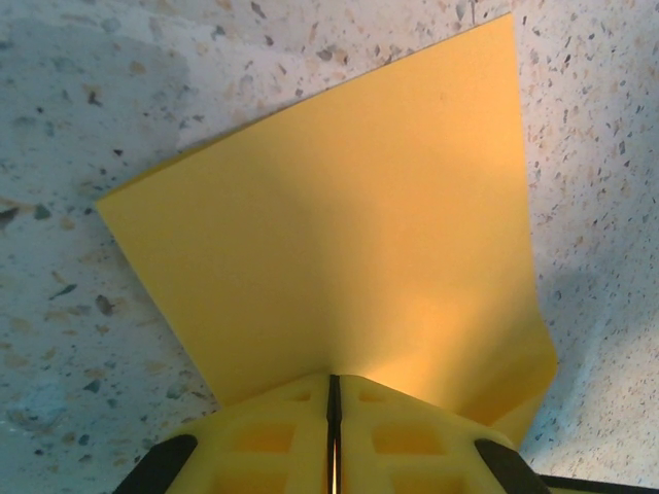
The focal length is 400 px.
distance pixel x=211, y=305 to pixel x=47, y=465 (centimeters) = 3.8
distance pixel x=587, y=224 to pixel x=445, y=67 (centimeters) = 8.3
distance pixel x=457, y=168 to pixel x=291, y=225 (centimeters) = 4.4
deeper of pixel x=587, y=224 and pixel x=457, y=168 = pixel x=587, y=224
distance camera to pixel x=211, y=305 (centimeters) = 7.4
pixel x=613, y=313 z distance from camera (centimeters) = 16.2
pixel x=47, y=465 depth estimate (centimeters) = 6.8
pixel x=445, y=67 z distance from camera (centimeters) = 8.5
